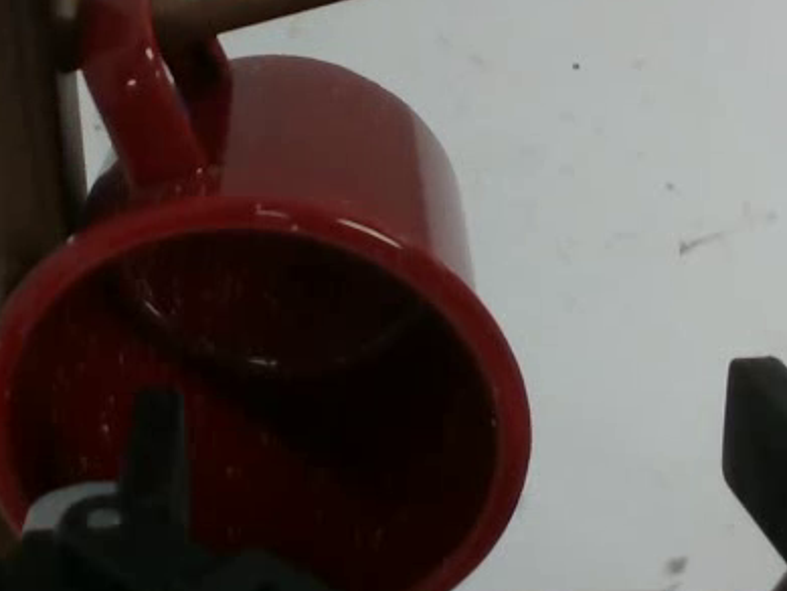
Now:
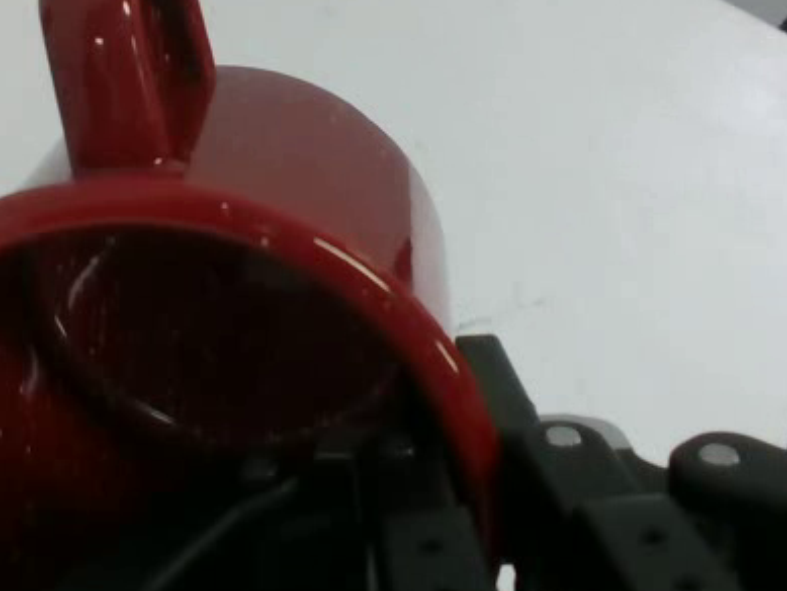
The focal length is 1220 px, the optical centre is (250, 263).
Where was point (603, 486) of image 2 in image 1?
on the gripper
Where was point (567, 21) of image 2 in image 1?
out of view
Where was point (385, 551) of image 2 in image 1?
on the gripper
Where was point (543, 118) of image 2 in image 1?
[757, 36]
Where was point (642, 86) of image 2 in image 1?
out of view
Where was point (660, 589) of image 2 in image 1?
on the gripper
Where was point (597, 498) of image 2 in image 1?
on the gripper
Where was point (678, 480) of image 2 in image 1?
on the gripper
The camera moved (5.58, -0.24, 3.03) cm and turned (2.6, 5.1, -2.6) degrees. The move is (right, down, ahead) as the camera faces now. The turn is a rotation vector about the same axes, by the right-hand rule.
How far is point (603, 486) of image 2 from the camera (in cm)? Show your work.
In image 1: it moves with the camera, so can't triangulate
Estimated depth ≈ 13.7 cm
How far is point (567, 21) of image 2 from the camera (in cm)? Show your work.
In image 1: out of view, so can't triangulate
Estimated depth ≈ 64.9 cm
